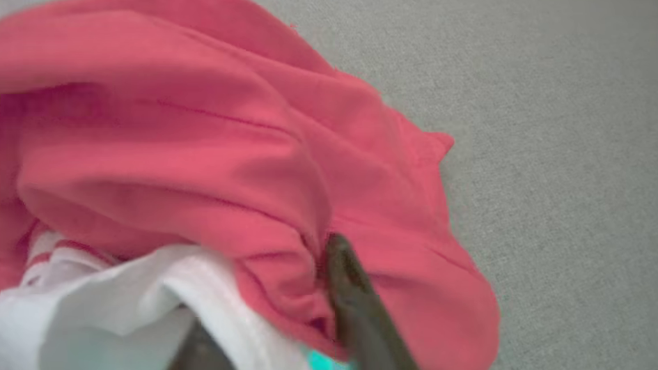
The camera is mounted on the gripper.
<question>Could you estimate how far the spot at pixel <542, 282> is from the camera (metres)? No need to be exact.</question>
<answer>0.29</answer>
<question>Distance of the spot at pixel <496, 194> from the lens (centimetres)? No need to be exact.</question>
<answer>31</answer>
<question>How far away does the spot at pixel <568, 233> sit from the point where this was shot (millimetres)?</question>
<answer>320</answer>
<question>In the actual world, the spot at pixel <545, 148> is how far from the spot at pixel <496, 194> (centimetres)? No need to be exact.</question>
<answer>8</answer>
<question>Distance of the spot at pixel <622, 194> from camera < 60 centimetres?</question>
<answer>Yes</answer>
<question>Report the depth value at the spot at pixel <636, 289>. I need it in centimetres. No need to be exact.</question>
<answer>32</answer>
